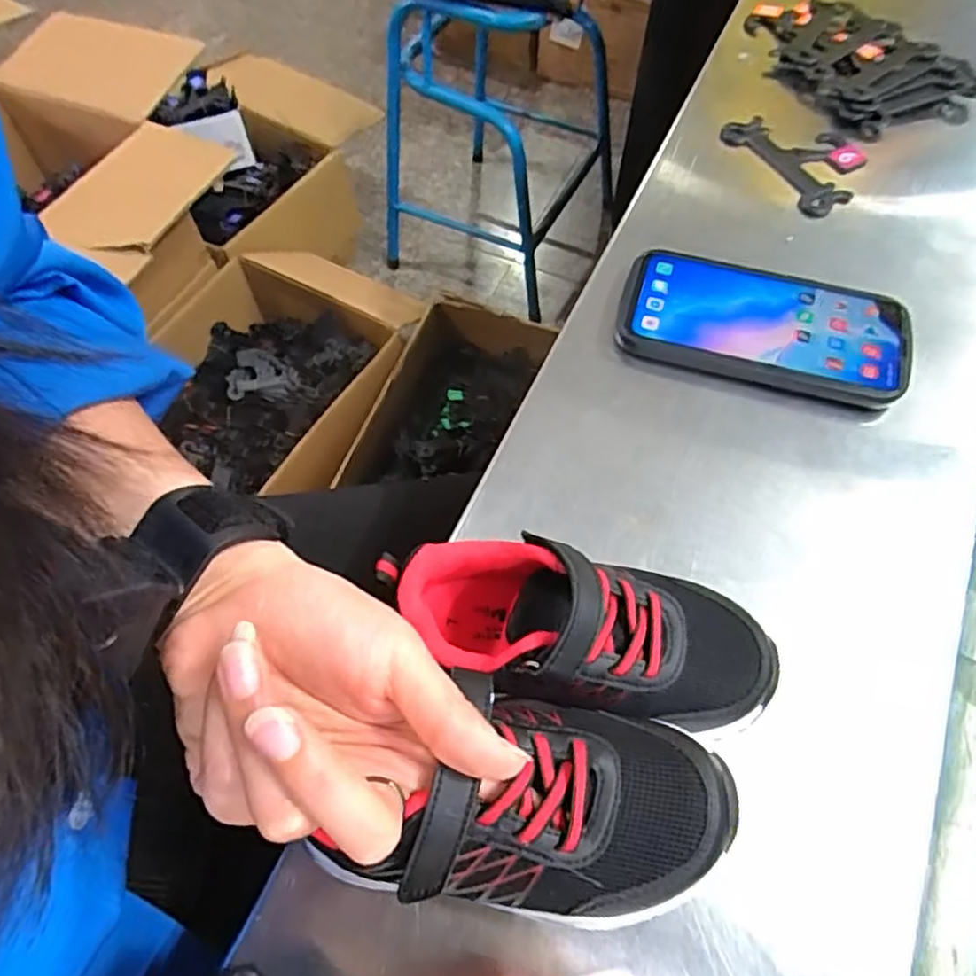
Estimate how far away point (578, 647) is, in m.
0.255
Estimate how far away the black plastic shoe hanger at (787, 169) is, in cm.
49.4
